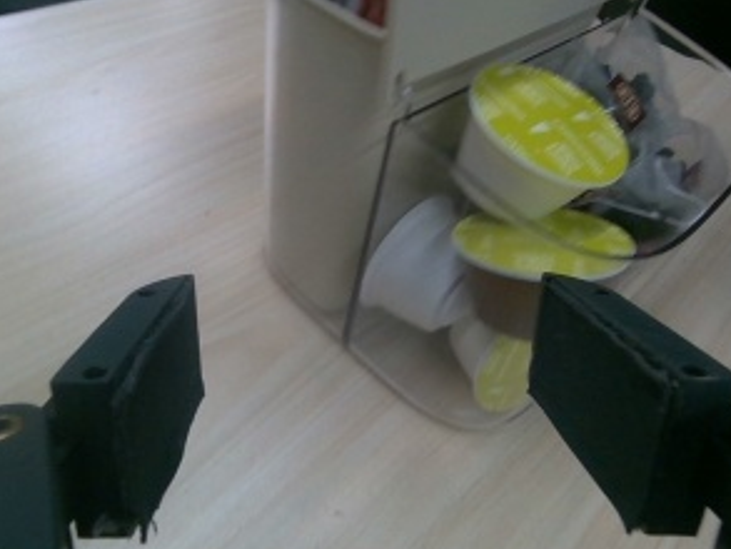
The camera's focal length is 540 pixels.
Which object has the greater depth, pixel [91, 128] or pixel [233, 432]?
Answer:
pixel [91, 128]
Which object has the greater depth, pixel [278, 355] or pixel [280, 111]?
Answer:
pixel [278, 355]
Along the viewing direction, how far away is pixel [285, 425]? I need it in centimeters.
Answer:
21.9
Need depth of pixel [704, 61] from the camera. I need it in centimeters.
Answer:
23.4
Distance of pixel [328, 258] from the lens? I need it in centimeters.
Answer:
22.9
